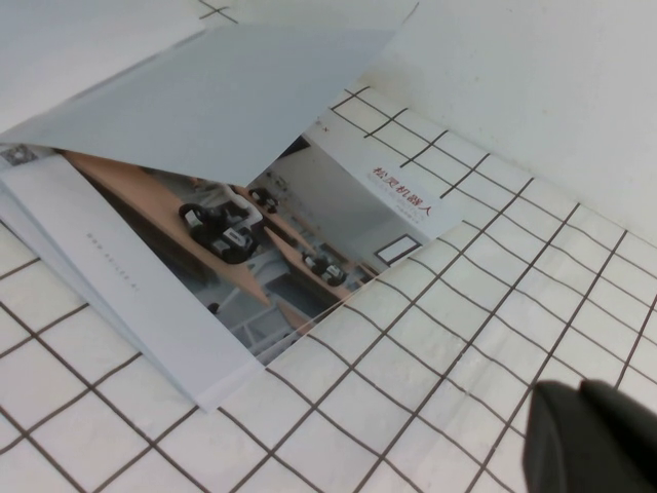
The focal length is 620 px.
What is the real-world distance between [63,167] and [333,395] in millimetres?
243

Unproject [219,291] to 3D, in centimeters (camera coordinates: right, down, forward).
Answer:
(-6.8, 2.0, 39.6)

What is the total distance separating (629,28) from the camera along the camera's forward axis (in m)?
0.478

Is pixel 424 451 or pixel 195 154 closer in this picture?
pixel 424 451

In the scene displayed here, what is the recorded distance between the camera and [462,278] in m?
0.471

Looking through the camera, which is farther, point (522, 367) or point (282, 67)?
point (282, 67)

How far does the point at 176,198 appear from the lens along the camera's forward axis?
44.2cm

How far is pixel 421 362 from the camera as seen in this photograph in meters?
0.405

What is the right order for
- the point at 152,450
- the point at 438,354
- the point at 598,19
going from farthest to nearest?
the point at 598,19 → the point at 438,354 → the point at 152,450

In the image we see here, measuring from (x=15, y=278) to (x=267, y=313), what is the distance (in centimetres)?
15.0

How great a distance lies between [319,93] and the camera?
1.566 feet

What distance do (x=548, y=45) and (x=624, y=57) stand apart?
0.197 ft

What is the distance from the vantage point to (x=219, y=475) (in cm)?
32.2

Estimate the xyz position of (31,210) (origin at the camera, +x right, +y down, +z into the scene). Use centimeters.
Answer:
(-18.9, -3.2, 40.2)

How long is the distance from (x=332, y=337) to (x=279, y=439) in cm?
8.0

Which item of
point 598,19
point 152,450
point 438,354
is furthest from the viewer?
point 598,19

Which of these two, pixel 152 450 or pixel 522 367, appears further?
pixel 522 367

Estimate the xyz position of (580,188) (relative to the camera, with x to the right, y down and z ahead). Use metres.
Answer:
(0.233, -0.066, 0.576)

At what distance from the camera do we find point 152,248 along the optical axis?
40.5 centimetres

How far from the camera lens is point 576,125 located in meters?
0.544

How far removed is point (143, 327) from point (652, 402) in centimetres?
34.5

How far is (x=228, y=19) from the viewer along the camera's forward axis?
0.645 m

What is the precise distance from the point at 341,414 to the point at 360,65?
28.6 cm
